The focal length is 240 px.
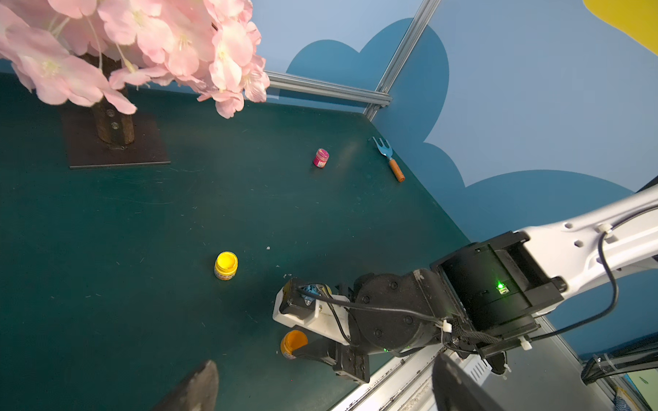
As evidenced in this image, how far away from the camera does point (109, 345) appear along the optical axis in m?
0.267

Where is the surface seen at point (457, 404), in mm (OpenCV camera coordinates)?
(39, 57, 72)

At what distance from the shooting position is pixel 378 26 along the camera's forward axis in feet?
2.551

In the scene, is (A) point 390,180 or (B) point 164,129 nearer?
(B) point 164,129

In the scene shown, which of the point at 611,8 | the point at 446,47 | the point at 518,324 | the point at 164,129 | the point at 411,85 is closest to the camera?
the point at 518,324

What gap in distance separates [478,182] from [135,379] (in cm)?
86.6

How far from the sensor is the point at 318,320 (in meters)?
0.248

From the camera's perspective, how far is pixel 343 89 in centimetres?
82.5

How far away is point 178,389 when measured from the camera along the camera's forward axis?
2.66 inches

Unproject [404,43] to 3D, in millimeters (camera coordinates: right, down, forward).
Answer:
(248, -497, 852)

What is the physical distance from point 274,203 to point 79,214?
0.953ft

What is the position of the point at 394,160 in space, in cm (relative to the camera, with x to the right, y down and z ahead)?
(20.8, -12.9, 80.0)

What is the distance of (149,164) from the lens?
42.9 centimetres

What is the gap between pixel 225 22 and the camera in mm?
184

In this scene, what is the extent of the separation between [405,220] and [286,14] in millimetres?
574

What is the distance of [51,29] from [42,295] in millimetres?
276

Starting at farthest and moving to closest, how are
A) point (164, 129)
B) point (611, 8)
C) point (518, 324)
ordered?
point (611, 8) → point (164, 129) → point (518, 324)

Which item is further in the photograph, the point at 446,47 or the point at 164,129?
the point at 446,47

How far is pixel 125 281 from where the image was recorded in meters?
0.311

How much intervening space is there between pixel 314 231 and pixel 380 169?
1.184 feet

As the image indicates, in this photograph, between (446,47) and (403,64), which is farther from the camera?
(403,64)

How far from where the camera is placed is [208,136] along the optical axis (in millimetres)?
535

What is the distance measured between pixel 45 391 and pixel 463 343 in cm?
40.9
